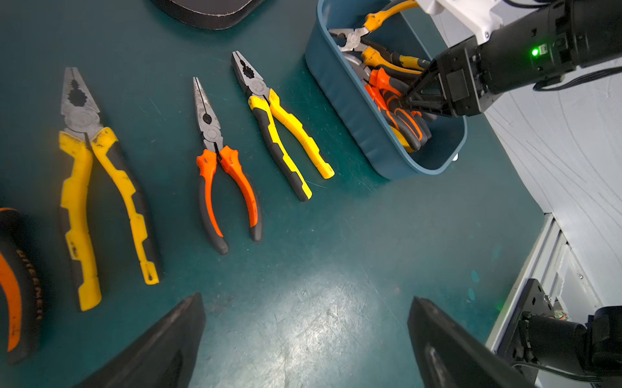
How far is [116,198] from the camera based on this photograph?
0.177 metres

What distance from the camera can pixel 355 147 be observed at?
30.2 cm

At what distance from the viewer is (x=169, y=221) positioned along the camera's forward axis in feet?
0.622

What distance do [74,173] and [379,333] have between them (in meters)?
0.315

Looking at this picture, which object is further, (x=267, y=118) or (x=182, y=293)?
(x=267, y=118)

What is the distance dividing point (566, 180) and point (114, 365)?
73.6 centimetres

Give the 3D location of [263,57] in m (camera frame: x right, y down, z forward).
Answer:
(-0.060, -0.163, 0.270)

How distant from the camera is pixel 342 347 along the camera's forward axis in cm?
23.2

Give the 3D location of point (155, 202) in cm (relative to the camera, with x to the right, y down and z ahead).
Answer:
(-13.6, 0.6, 18.8)

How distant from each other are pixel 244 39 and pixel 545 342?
1.880 feet

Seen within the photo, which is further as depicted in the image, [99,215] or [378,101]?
[378,101]

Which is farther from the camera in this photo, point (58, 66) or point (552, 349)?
point (552, 349)

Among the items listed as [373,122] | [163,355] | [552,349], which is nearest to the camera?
[163,355]

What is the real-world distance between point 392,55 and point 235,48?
22.6cm

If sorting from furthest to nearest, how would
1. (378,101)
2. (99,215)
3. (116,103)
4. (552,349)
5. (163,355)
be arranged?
(552,349) → (378,101) → (116,103) → (99,215) → (163,355)

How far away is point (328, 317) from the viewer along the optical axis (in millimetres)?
232

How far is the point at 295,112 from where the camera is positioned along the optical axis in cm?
27.2

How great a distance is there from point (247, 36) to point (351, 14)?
155 mm

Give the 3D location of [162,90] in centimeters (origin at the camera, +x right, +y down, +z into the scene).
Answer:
(-14.7, -9.6, 21.0)

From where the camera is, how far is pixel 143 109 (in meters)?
0.199

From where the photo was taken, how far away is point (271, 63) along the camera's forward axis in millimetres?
273

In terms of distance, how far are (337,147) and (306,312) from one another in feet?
0.609

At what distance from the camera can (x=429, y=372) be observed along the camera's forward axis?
85 millimetres
